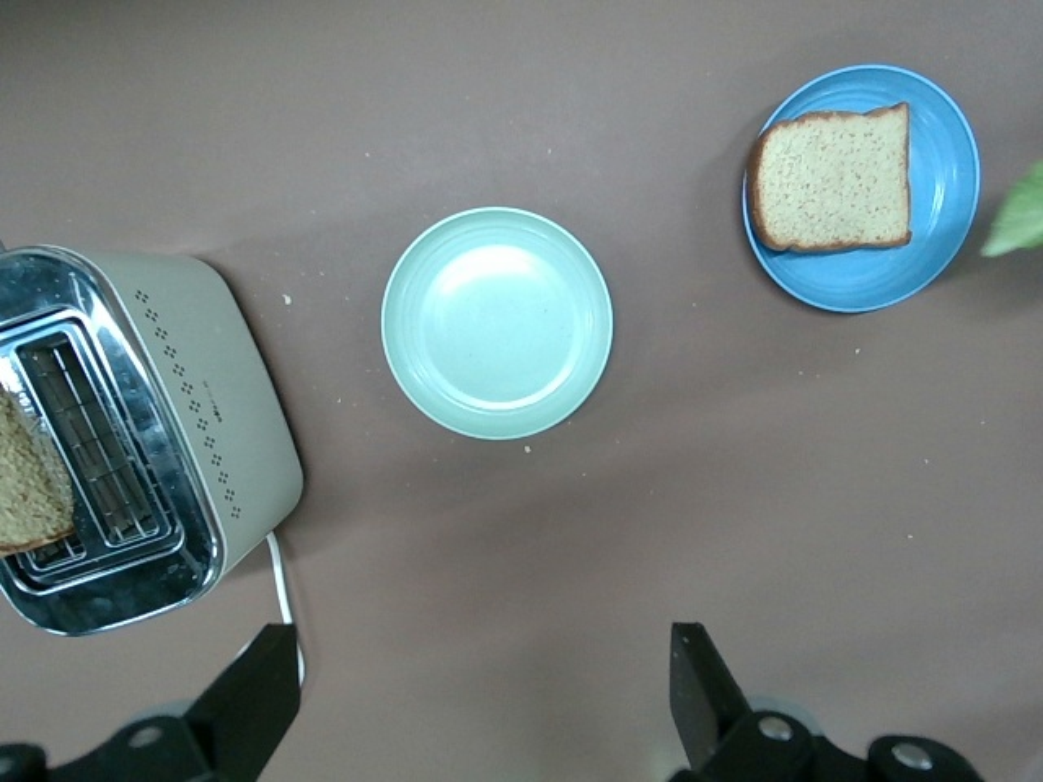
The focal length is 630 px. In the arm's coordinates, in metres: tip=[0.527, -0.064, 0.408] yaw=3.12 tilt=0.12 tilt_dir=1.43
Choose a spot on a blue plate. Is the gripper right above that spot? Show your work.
Blue plate: pixel (497, 305)
Going straight down, the gripper lands at: (521, 371)
Gap right in the image ≈ -0.020 m
Gap up in the image ≈ 0.059 m
Image right, in the arm's axes = (cos(yaw), sin(yaw)) = (cos(3.12), sin(3.12)) = (-1.000, 0.022)
Image up, in the arm's axes = (-sin(yaw), cos(yaw)) = (-0.022, -1.000)
Move = gap right × image right + gap up × image up = -0.020 × (-1.000, 0.022) + 0.059 × (-0.022, -1.000) = (0.019, -0.059) m
Target = tip + move = (0.527, -0.064) + (0.019, -0.059) = (0.546, -0.123) m
Length of the move = √(0.019² + (-0.059)²) = 0.062 m
Lined up (within 0.02 m)? 0.062 ≥ 0.02, so no
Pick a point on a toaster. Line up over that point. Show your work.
Toaster: pixel (132, 362)
Going straight down, the gripper lands at: (521, 371)
Gap right in the image ≈ -0.238 m
Gap up in the image ≈ 0.039 m
Image right, in the arm's axes = (cos(yaw), sin(yaw)) = (cos(3.12), sin(3.12)) = (-1.000, 0.022)
Image up, in the arm's axes = (-sin(yaw), cos(yaw)) = (-0.022, -1.000)
Move = gap right × image right + gap up × image up = -0.238 × (-1.000, 0.022) + 0.039 × (-0.022, -1.000) = (0.237, -0.044) m
Target = tip + move = (0.527, -0.064) + (0.237, -0.044) = (0.764, -0.108) m
Length of the move = √(0.237² + (-0.044)²) = 0.241 m
Lined up already (within 0.02 m)? 0.241 ≥ 0.02, so no
